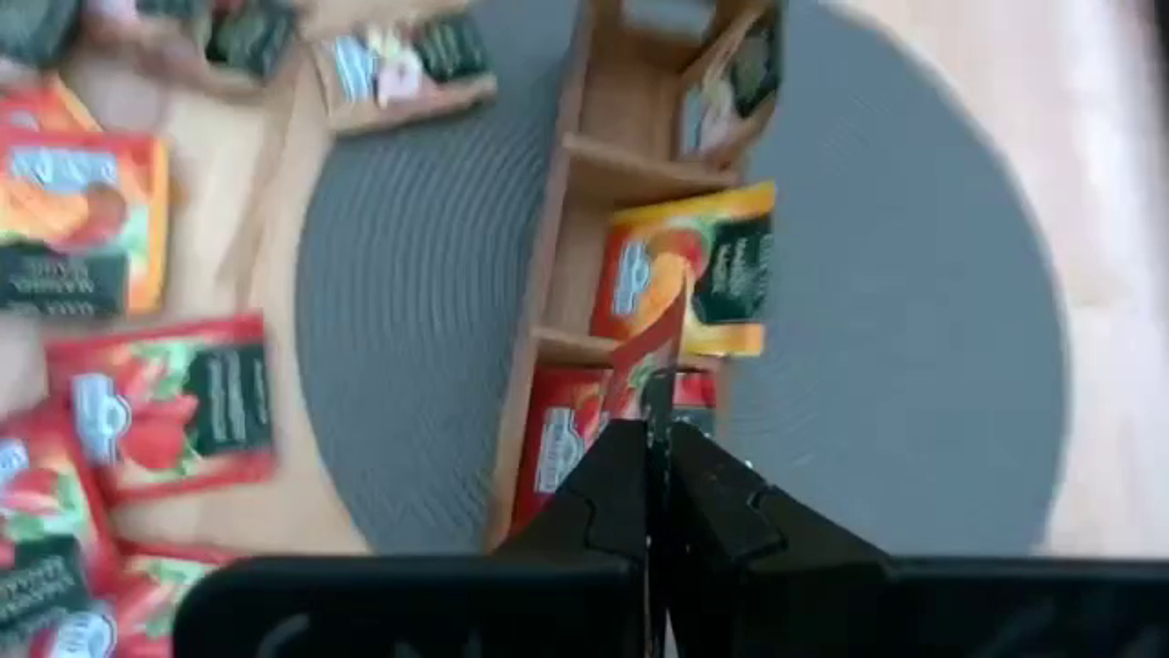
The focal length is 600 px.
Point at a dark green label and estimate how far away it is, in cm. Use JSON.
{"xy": [733, 284], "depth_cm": 21.8}
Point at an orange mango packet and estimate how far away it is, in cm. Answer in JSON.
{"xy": [83, 180], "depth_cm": 23.0}
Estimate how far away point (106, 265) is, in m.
0.23
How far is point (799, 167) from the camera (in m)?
0.30
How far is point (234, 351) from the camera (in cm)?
23.6
